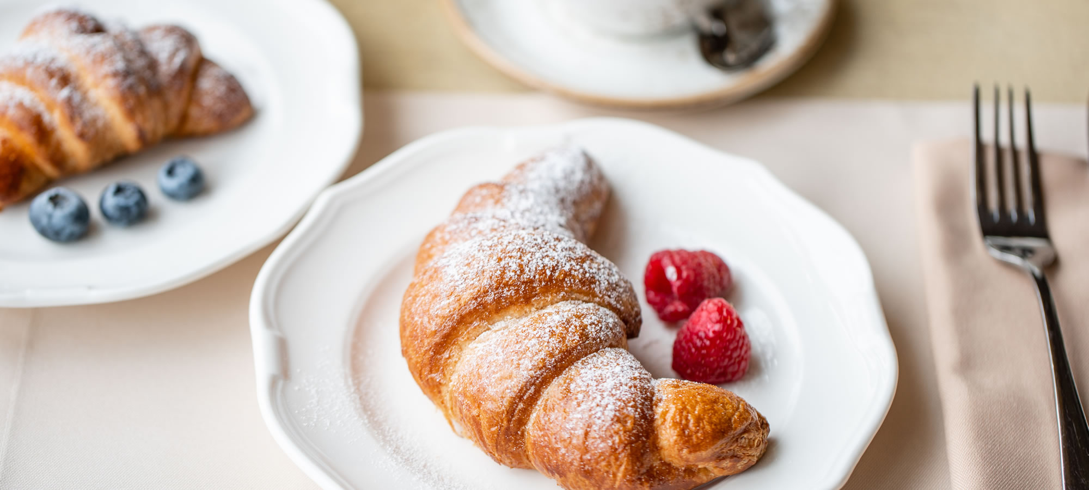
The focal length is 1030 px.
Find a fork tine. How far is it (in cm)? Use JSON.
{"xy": [979, 161], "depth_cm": 30.9}
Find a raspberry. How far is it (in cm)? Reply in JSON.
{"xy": [683, 281], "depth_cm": 27.1}
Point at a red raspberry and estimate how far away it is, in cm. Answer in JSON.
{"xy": [712, 344], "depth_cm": 25.1}
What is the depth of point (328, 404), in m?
0.25
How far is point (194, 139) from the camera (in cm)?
32.8
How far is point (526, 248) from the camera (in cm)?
24.9
